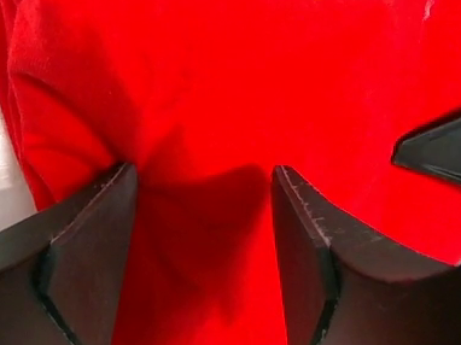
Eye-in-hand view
Centering the tool tip on the red cloth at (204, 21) calls for a sideways translation of 0.1 centimetres to the right.
Counting only the direction the gripper points, the red cloth is ahead of the jaw tips by 3.2 centimetres.
